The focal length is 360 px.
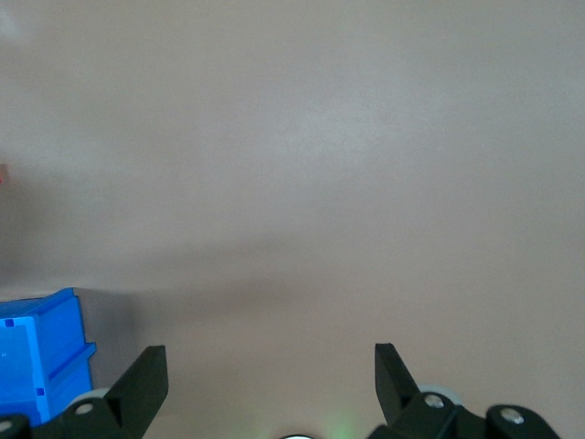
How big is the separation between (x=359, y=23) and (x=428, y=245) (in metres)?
0.434

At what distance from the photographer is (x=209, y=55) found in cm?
63.9

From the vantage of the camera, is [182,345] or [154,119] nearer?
[154,119]

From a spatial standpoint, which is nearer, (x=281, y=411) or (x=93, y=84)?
(x=93, y=84)

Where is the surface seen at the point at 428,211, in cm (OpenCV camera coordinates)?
(25.8, -1.8, 68.3)

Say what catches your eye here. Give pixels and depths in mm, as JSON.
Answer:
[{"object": "bin", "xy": [41, 353], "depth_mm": 560}]

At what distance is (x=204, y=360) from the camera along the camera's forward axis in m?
0.715

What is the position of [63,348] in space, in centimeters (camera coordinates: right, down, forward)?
(-41.3, 22.9, 62.6)

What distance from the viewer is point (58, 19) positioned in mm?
626

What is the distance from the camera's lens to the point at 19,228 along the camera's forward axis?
67.3 cm

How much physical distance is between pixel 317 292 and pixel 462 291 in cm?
29.2

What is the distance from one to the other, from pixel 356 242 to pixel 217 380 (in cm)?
40.0

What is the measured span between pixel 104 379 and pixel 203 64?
652 mm

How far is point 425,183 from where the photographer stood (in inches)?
26.60

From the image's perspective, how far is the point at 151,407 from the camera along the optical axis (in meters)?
0.131

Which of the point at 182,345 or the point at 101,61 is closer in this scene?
the point at 101,61

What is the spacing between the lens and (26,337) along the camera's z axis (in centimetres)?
67.1

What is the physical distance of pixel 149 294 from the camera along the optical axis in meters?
0.695
